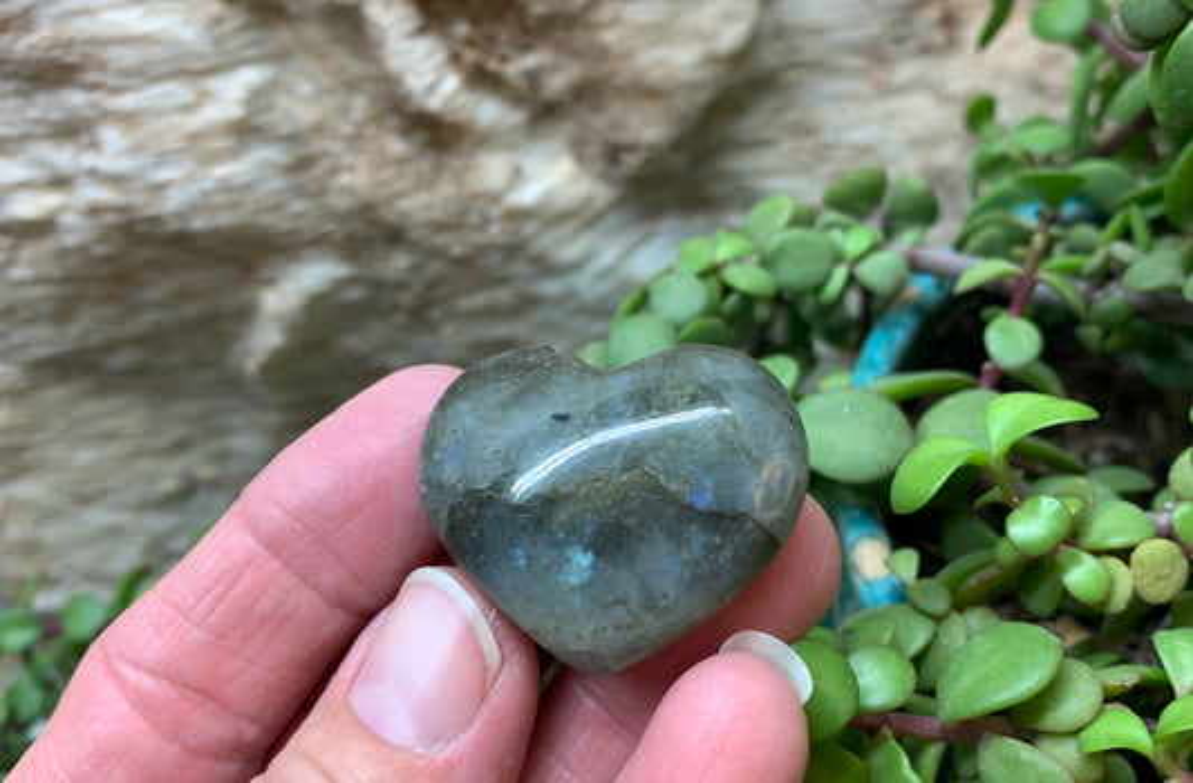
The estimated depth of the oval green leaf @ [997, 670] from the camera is 15cm.
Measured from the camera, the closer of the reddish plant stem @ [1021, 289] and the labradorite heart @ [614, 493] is the labradorite heart.
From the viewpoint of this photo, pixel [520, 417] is 16cm away.
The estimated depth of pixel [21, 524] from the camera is 25cm.
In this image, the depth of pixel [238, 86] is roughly 21cm.
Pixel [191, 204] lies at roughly 22cm from the camera.
